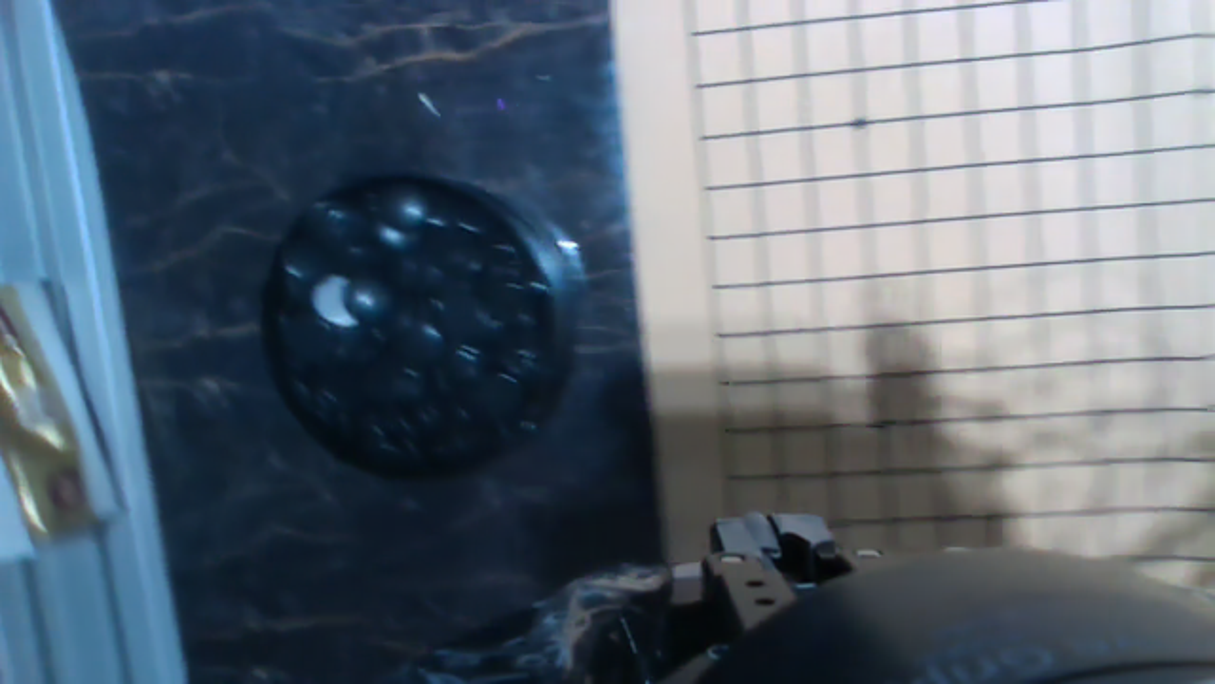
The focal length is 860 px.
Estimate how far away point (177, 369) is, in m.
0.429
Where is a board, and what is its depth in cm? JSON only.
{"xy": [912, 285], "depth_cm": 39.0}
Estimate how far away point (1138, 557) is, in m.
0.392
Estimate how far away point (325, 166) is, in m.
0.410
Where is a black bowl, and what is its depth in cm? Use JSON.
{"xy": [420, 325], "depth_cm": 37.1}
